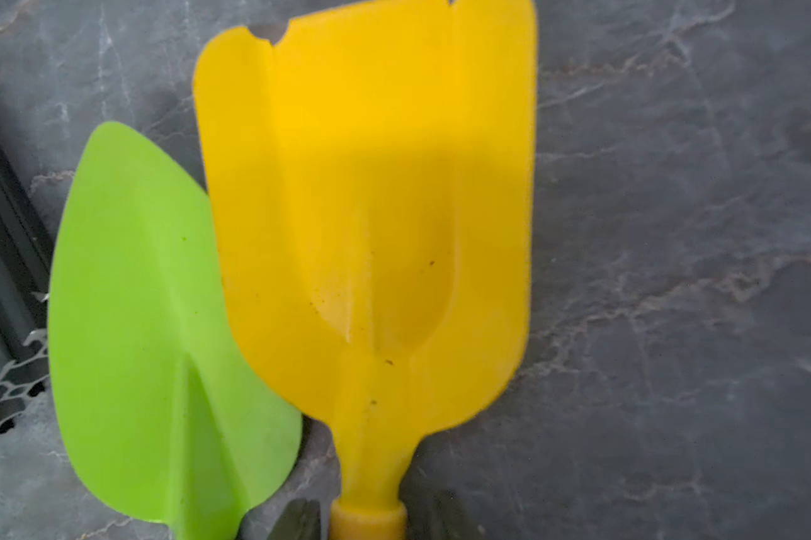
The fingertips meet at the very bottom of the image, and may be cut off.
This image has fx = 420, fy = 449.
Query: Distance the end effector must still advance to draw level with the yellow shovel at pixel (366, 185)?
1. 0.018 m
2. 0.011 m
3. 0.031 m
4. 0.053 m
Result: 3
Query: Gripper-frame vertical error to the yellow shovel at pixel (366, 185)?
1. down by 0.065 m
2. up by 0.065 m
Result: 2
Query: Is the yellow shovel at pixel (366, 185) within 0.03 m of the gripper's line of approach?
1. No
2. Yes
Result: 1
